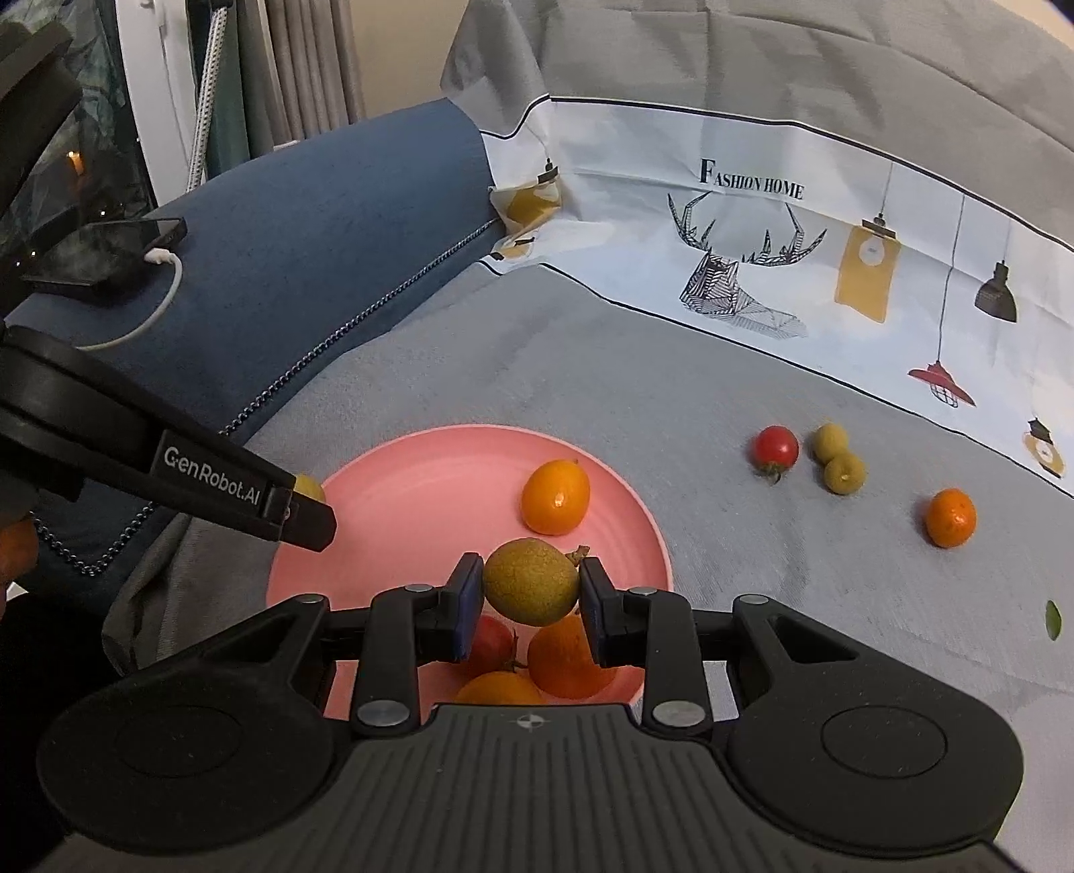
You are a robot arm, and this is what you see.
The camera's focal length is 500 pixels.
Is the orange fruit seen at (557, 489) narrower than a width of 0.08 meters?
Yep.
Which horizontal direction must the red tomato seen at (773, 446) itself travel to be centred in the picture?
Left.
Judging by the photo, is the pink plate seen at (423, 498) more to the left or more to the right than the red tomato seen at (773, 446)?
Left.
